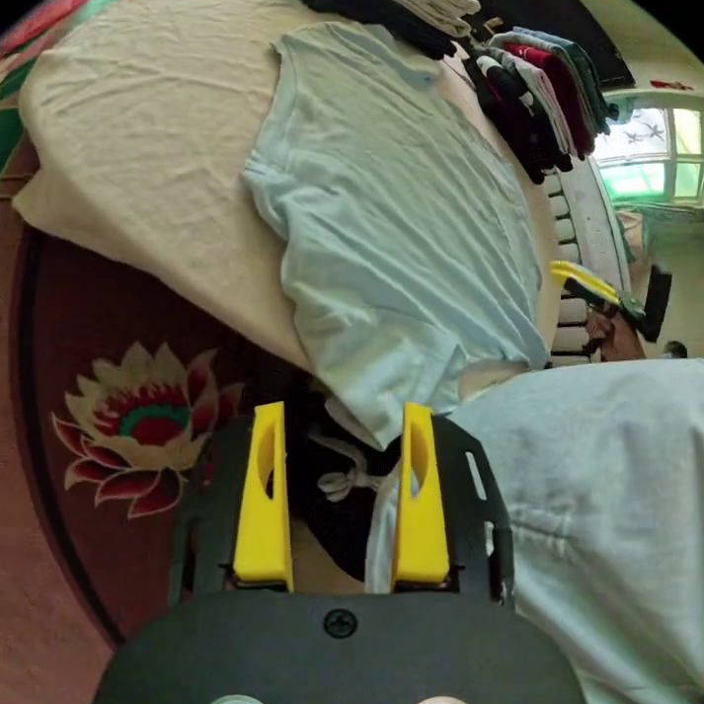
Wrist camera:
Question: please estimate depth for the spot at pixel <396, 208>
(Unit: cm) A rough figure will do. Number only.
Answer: 25

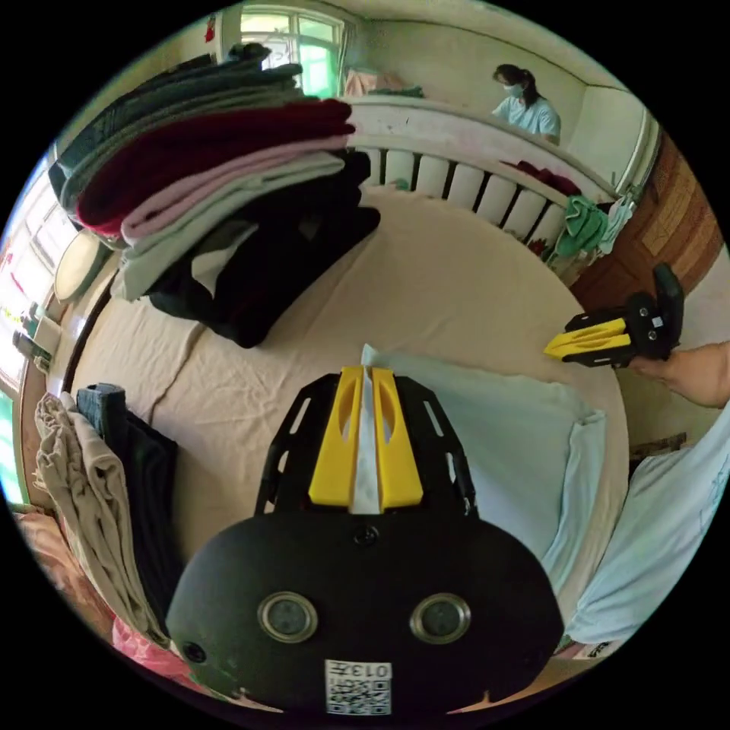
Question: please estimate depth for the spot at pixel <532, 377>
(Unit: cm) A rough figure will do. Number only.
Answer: 24

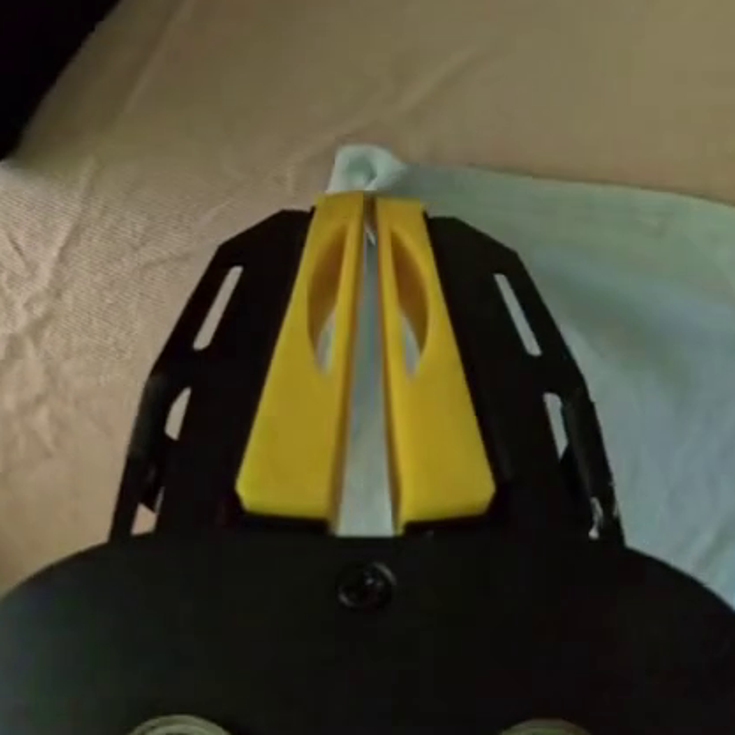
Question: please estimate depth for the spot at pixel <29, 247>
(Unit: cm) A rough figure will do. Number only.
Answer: 21

